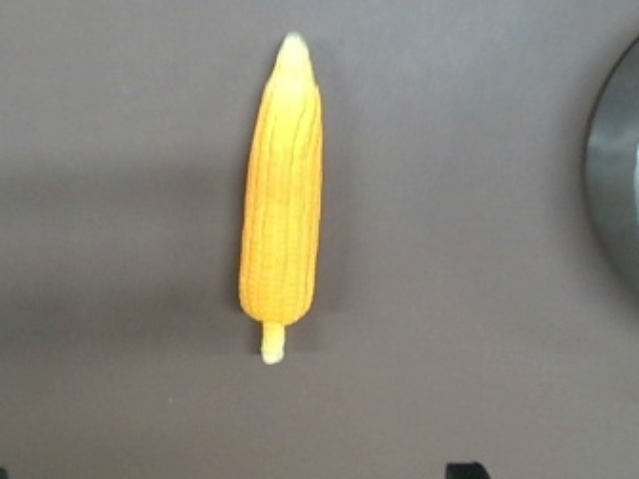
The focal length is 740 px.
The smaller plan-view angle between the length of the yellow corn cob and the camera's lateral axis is 86°.
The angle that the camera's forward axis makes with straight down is 11°.
